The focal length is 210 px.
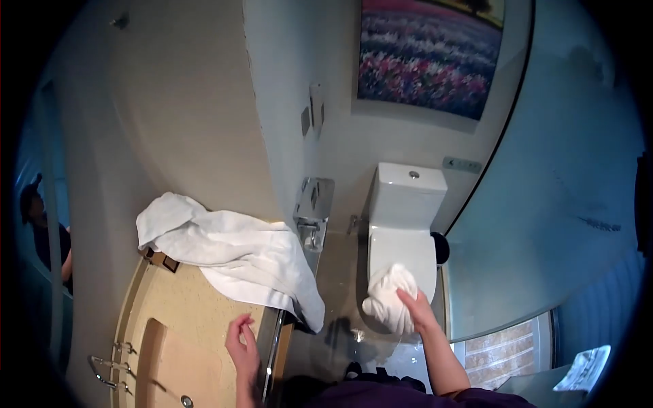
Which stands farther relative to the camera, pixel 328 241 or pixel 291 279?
pixel 328 241

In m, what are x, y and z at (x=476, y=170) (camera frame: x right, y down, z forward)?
(0.828, -0.198, 0.993)

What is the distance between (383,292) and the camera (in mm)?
426

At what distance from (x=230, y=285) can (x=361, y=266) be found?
40.90 inches

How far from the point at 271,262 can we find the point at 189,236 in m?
0.300

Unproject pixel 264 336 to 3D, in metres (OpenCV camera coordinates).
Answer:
(-0.211, 0.405, 0.526)

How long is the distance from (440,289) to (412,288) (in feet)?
3.707

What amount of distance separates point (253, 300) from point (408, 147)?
3.082 feet

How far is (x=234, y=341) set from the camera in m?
0.285

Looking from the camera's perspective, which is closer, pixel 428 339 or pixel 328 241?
pixel 428 339

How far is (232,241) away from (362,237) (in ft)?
3.564

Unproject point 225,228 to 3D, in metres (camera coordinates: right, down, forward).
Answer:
(-0.353, 0.078, 0.621)

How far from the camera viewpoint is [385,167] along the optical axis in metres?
1.001

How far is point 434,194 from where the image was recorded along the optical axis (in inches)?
38.82

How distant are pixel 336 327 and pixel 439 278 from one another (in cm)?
82.7

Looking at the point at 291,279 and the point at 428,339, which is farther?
the point at 291,279

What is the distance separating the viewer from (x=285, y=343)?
831 millimetres

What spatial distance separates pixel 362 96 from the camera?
0.774 metres

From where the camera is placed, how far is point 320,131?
95.0cm

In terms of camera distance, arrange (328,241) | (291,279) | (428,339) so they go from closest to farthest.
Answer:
(428,339)
(291,279)
(328,241)

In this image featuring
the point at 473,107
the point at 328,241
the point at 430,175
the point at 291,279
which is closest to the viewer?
the point at 291,279

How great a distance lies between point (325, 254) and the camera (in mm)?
1426

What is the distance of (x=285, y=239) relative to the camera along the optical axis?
0.633 metres
